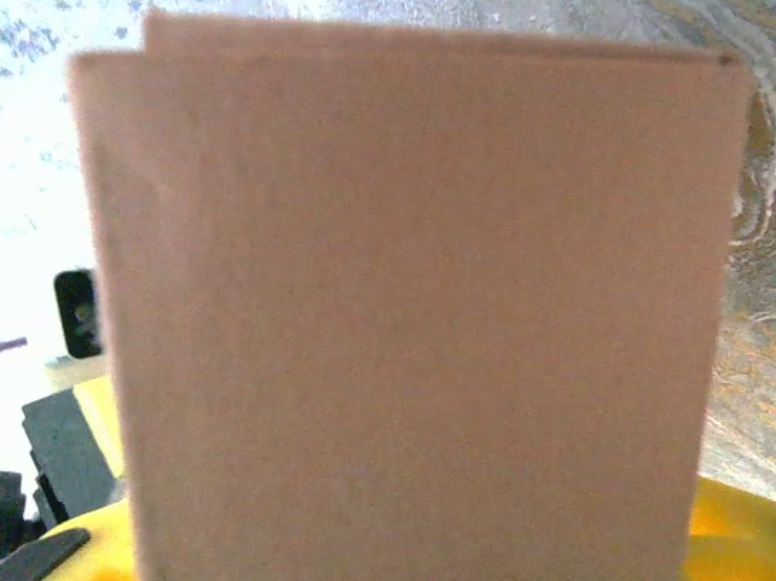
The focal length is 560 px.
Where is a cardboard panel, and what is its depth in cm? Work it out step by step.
Position in the image: (415, 301)
Opposite edges: (101, 302), (715, 337)
Size in the image = √((715 − 101)² + (337 − 302)²) = 615 px
Physical size ≈ 5.4 cm
Distance = focal length × physical size ÷ size in the image = 560 × 5.4 ÷ 615 = 4.9 cm
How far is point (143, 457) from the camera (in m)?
0.05
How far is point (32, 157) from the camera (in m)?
0.56
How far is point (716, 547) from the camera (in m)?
0.06
